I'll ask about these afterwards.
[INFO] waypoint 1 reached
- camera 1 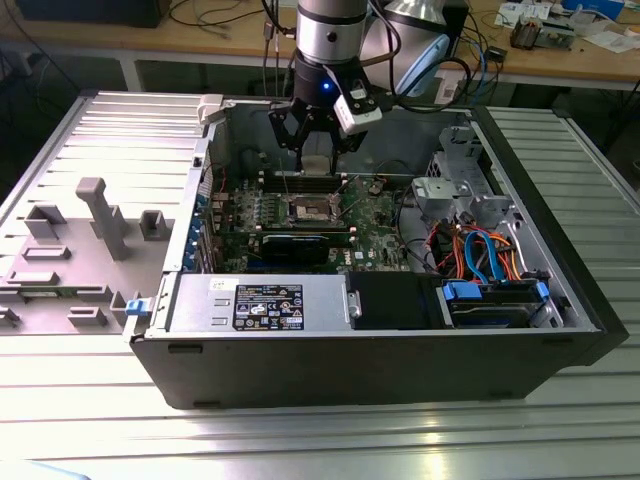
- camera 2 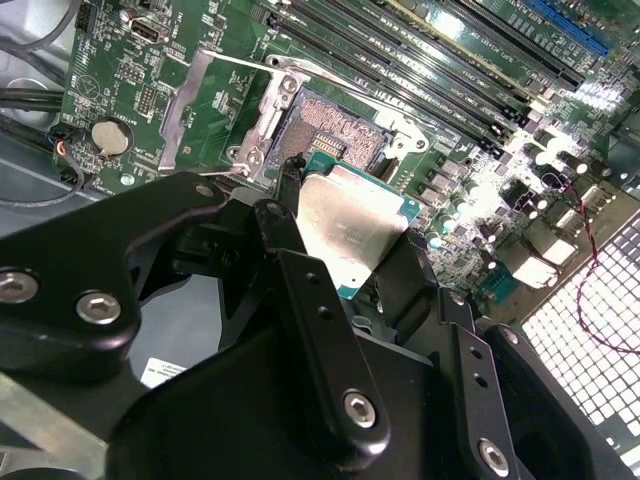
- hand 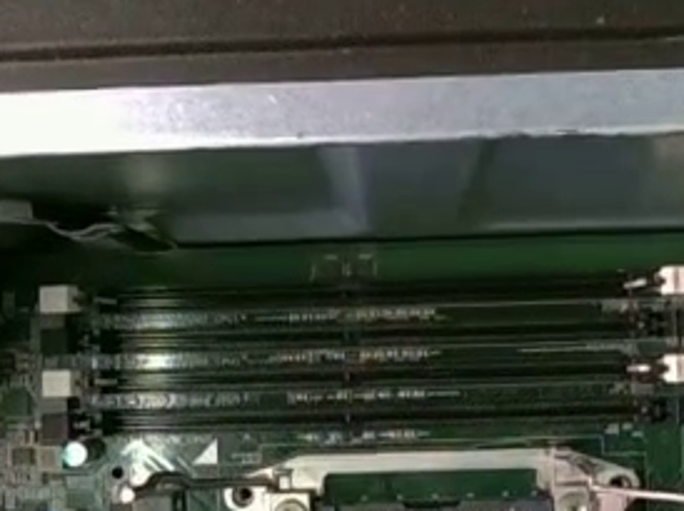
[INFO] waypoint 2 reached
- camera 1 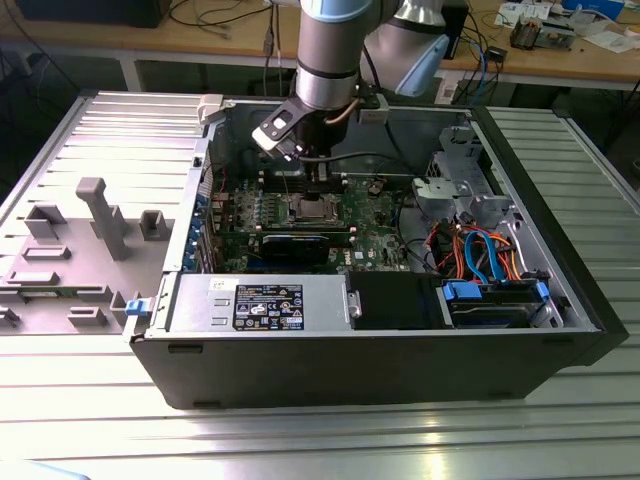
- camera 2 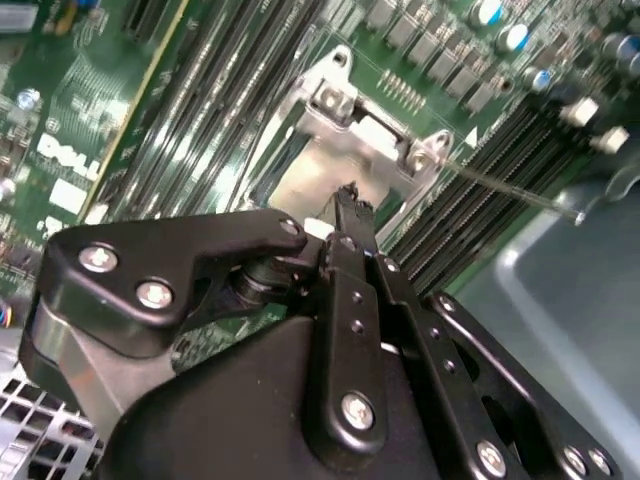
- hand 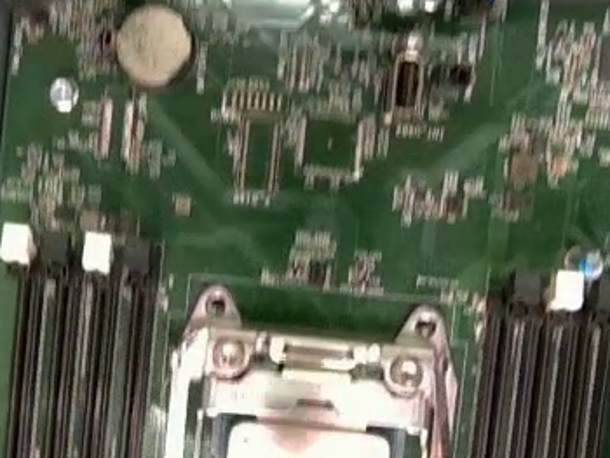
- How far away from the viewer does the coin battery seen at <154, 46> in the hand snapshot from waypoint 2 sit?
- I'd say 18 cm.
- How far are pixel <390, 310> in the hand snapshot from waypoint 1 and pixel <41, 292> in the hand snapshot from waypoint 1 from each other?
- Around 8 cm.
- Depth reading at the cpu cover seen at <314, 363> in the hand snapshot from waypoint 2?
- Estimated at 18 cm.
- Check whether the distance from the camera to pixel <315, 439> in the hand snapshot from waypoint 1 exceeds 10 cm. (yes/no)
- yes
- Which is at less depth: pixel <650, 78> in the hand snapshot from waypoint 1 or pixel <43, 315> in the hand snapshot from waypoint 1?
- It's pixel <650, 78> in the hand snapshot from waypoint 1.
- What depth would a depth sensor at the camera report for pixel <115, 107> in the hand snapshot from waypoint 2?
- Roughly 18 cm from the viewpoint.
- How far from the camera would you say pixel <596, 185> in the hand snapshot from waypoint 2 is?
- About 19 cm from the camera.
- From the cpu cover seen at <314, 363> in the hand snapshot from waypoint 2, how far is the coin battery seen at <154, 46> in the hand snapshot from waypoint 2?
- approx 9 cm
